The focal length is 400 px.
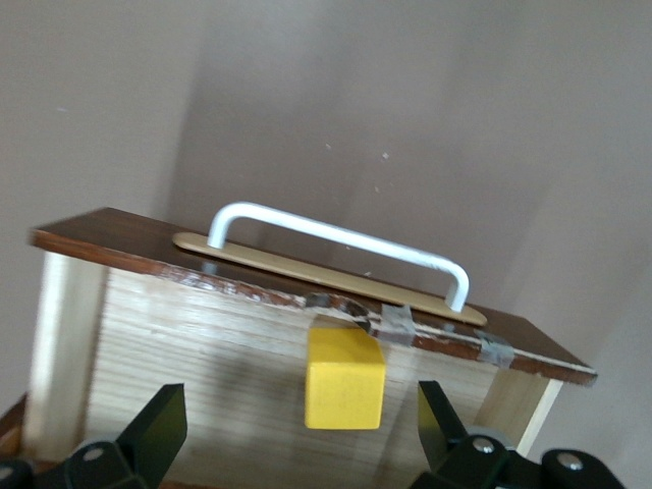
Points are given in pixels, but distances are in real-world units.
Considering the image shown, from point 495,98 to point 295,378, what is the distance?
11.91 inches

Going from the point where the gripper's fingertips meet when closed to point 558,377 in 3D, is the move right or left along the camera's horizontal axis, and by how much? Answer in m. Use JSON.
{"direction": "right", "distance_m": 0.148}

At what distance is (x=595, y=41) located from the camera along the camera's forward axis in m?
0.350

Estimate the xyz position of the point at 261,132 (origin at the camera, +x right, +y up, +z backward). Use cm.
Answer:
(-6.1, 10.3, -35.9)

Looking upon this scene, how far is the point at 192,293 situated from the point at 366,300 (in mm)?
123

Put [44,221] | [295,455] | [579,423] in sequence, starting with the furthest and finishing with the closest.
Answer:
1. [579,423]
2. [44,221]
3. [295,455]

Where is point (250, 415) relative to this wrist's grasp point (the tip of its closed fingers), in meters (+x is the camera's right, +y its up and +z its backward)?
(-0.050, -0.071, -0.139)

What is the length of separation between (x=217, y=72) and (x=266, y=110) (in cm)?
5.2

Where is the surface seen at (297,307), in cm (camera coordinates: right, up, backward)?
(-1.6, -3.2, -21.0)

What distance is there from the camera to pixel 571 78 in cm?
35.9

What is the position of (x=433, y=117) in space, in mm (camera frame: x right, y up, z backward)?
(97, 119, -363)

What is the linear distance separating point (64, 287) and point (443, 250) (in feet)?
1.062

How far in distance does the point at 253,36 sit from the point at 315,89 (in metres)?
0.068

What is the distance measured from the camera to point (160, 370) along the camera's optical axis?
28.7cm

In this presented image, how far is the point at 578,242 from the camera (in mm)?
410

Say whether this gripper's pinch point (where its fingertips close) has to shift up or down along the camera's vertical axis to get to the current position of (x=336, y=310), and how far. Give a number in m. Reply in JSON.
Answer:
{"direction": "up", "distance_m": 0.023}

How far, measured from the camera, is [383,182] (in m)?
0.379

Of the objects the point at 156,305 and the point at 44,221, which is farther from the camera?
the point at 44,221

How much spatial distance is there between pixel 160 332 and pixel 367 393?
0.494 ft

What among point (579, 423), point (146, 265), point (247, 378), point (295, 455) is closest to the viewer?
point (146, 265)

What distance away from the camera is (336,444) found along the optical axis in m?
0.312

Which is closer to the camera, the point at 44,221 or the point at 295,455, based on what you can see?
the point at 295,455

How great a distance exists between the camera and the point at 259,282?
0.212 meters

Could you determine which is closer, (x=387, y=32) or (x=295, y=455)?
(x=295, y=455)

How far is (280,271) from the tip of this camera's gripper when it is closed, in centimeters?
8.3

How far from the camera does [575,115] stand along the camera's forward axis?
1.212 feet

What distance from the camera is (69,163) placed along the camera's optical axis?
0.357m
